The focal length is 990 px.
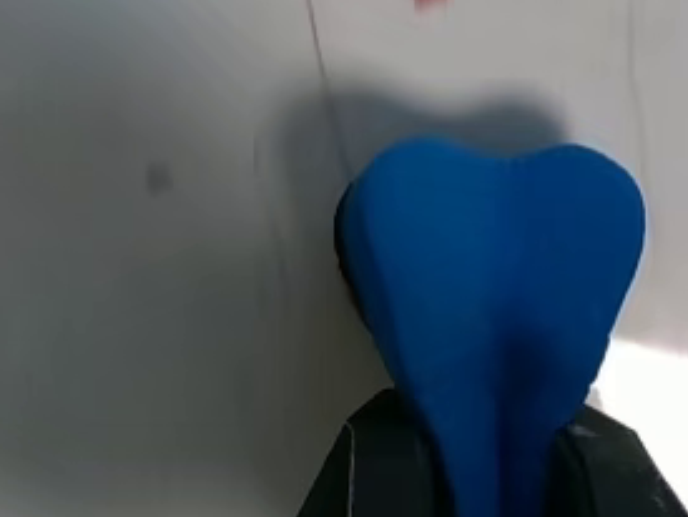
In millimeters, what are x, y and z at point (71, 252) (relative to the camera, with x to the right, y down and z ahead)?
(-33, -1, 122)

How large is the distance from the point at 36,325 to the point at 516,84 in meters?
0.065

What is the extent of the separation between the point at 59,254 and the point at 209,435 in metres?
0.029

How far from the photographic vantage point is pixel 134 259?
12.2 cm

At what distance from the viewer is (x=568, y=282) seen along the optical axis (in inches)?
4.18

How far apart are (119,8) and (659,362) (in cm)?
8.0

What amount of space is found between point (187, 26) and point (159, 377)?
4.2 centimetres

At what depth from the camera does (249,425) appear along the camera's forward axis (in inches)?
4.99

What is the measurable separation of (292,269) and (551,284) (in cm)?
3.4

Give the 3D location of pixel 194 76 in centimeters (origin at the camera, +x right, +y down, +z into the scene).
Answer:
(-1.7, -2.1, 11.9)

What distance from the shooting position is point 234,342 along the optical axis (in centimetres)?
12.5

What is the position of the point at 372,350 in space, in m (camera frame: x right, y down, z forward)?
(0.004, 0.012, 0.128)

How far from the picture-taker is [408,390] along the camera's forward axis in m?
0.104

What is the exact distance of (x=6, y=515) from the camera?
4.98 inches

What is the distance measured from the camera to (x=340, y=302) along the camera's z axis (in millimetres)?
125

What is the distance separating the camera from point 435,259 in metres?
0.106

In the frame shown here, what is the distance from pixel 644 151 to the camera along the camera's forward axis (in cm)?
12.4
